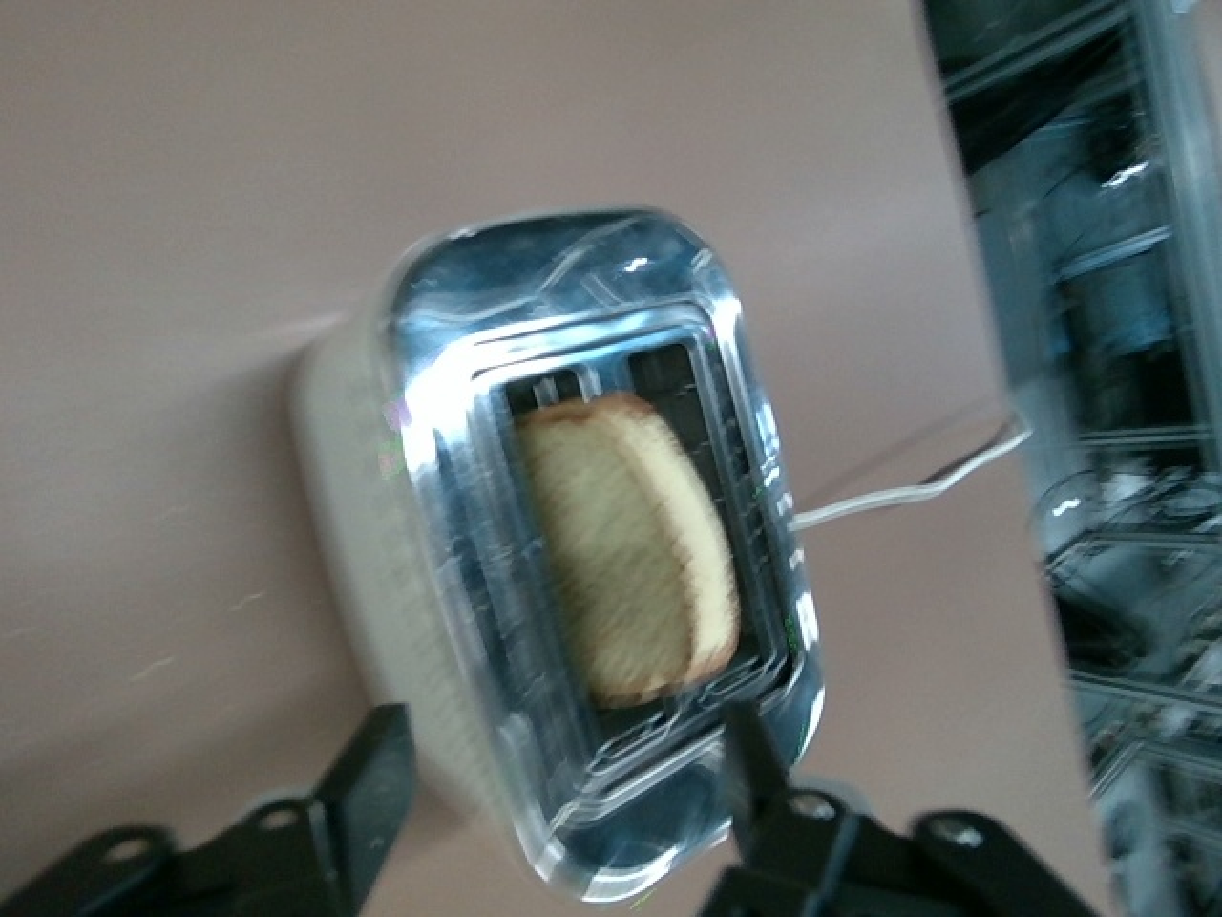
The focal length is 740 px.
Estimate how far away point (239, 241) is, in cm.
36.7
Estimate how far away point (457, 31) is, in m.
0.437
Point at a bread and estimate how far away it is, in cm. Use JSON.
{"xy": [627, 551], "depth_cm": 25.1}
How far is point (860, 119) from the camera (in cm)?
63.4
